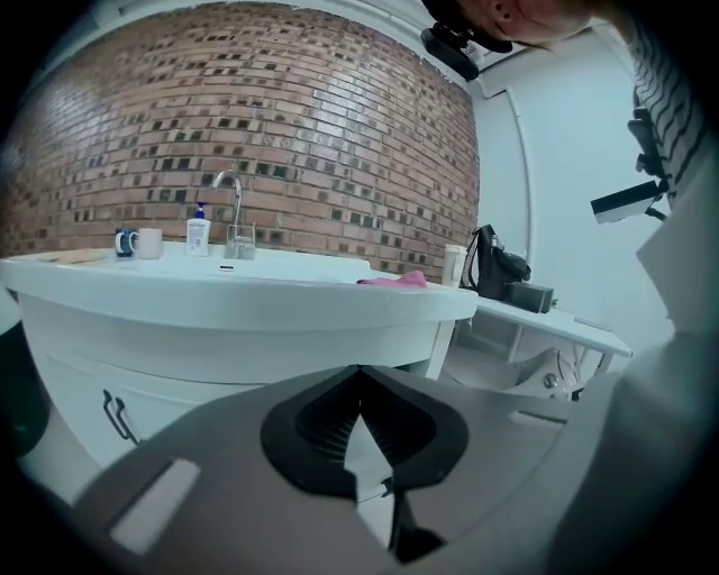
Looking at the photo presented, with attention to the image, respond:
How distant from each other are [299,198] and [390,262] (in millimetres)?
457

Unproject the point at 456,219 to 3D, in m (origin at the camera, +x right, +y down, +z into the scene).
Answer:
(0.576, -0.396, 0.892)

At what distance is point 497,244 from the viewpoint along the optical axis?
0.557 metres

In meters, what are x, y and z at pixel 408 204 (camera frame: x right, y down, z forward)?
(0.226, -0.379, 0.730)

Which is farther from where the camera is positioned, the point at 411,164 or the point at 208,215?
the point at 411,164

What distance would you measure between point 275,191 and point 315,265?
0.294m

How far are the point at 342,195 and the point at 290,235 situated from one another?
245 millimetres

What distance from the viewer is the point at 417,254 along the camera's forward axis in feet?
2.662

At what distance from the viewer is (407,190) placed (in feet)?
2.335

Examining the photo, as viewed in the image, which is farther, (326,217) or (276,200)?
(326,217)

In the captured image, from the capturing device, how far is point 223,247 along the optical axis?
457mm

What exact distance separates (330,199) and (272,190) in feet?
0.686

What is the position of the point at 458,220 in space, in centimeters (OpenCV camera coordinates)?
(59.8, -39.6, 90.3)

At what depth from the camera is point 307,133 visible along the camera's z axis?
48.7 cm

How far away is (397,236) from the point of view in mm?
739

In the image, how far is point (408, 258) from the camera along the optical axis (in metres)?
0.794

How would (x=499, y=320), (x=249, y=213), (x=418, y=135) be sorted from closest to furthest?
(x=499, y=320) < (x=249, y=213) < (x=418, y=135)

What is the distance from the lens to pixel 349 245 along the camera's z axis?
0.656 m

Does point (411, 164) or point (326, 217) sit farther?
point (411, 164)

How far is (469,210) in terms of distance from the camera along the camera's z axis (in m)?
0.930

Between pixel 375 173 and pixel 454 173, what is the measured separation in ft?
1.860

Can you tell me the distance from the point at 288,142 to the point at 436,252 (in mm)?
846

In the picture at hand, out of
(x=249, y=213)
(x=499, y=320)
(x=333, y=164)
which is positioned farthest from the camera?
(x=333, y=164)
